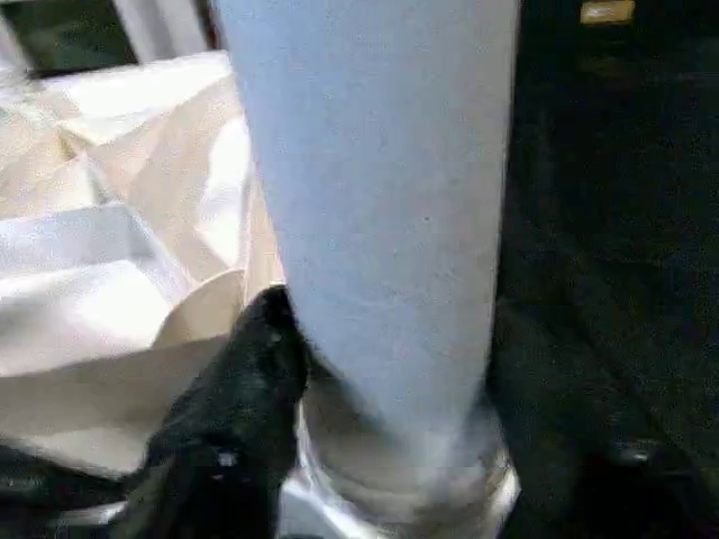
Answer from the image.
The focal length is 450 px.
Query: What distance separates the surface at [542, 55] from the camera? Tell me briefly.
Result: The surface at [542, 55] has a depth from the camera of 0.595 m.
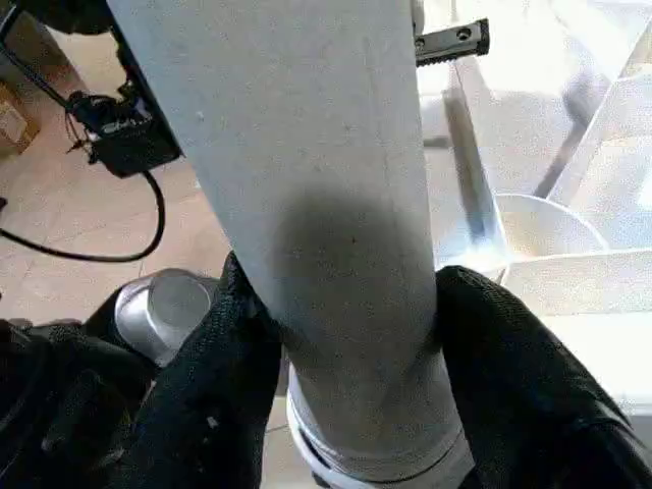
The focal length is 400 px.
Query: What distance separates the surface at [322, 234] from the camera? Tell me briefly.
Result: The surface at [322, 234] has a depth from the camera of 0.068 m.
